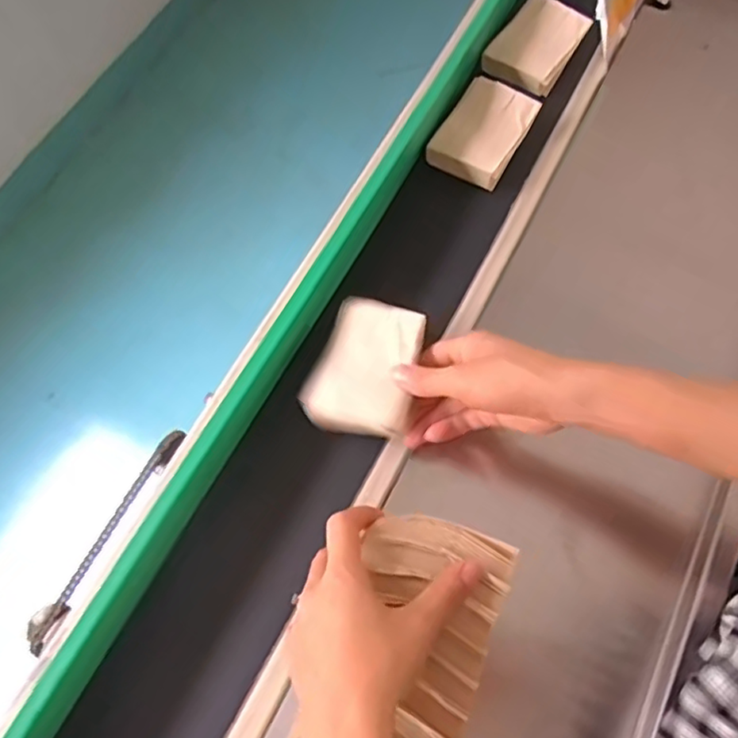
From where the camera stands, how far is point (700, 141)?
811 millimetres

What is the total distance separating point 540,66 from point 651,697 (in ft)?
1.918

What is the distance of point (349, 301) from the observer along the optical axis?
52.1 cm

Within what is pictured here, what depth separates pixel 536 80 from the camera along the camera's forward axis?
65.5 centimetres

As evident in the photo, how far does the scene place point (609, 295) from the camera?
3.304ft

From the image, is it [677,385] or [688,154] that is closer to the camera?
[677,385]

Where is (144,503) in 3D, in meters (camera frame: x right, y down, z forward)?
(-0.189, 0.113, 0.539)

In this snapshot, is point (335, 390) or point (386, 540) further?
point (335, 390)

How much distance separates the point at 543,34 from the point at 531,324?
19.47 inches

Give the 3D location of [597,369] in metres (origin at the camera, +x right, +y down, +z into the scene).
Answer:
(0.144, 0.000, 0.403)

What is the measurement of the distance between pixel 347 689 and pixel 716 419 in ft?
0.844

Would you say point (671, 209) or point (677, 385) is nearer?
point (677, 385)

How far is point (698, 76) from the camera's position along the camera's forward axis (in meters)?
0.759

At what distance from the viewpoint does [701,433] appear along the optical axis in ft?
1.253

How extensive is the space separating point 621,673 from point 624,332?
0.658 meters

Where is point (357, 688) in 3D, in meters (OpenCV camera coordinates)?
(-0.006, 0.159, 0.318)

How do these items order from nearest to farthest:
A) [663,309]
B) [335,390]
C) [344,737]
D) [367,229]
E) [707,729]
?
[344,737], [707,729], [335,390], [367,229], [663,309]

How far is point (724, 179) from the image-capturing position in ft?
2.741

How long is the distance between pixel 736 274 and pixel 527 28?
1.582 feet

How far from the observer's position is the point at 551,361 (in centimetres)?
41.5

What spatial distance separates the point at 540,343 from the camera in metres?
1.098

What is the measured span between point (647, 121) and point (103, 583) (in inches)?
31.09

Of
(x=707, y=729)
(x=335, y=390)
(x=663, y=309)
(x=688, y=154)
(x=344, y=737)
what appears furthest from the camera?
(x=663, y=309)
